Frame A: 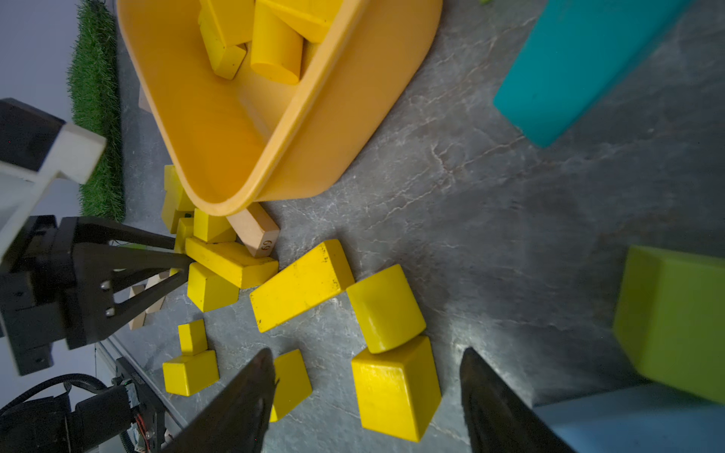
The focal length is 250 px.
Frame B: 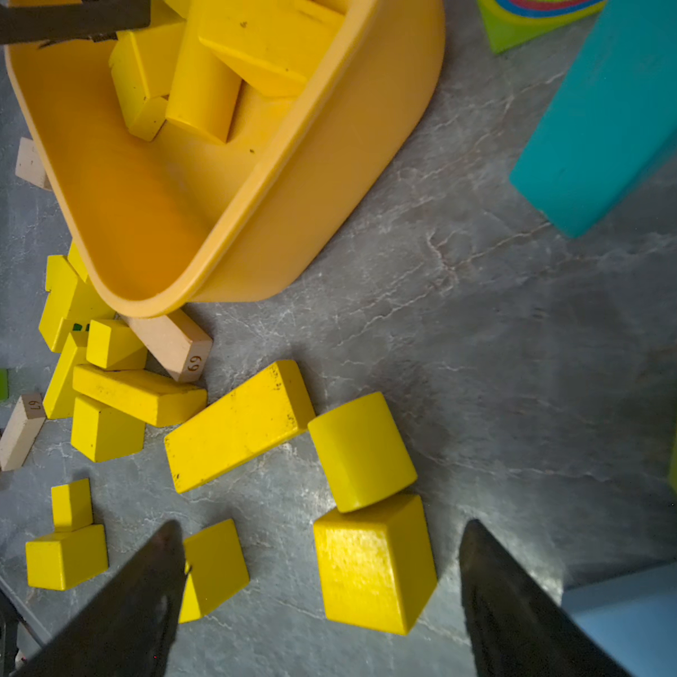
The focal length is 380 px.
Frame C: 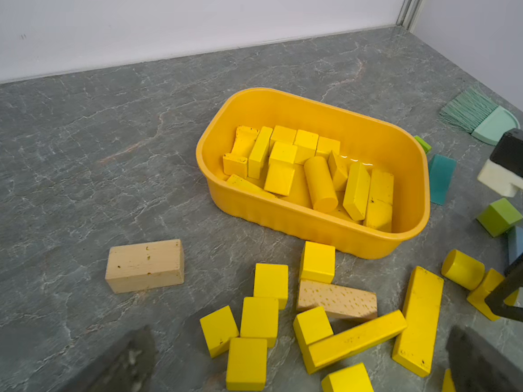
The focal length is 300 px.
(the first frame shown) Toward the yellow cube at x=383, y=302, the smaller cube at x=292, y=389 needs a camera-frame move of 5.7 cm to the right, 7.1 cm up and 5.5 cm back.
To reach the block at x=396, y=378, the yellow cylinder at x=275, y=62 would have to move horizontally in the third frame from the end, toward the right.
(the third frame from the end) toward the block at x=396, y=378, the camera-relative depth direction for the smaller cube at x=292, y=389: closer
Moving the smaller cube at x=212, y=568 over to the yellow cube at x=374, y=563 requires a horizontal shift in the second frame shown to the right.
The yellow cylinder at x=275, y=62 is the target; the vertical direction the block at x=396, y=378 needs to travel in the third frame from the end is up.
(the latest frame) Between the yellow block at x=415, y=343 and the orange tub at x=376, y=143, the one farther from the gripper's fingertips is the orange tub.
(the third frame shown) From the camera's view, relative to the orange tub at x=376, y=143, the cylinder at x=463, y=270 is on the right.
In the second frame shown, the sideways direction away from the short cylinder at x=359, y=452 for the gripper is left.
